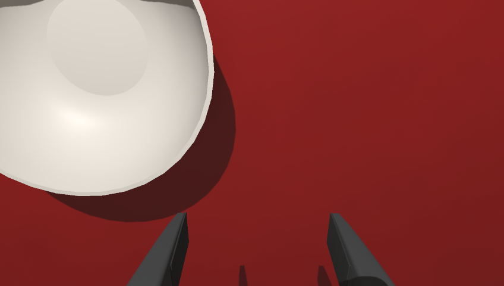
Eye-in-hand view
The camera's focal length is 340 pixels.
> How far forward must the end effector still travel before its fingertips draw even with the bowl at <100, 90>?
13.0 centimeters.
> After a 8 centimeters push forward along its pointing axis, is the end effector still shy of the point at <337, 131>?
Yes.
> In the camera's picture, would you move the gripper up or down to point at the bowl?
Up.
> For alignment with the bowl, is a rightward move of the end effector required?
No.
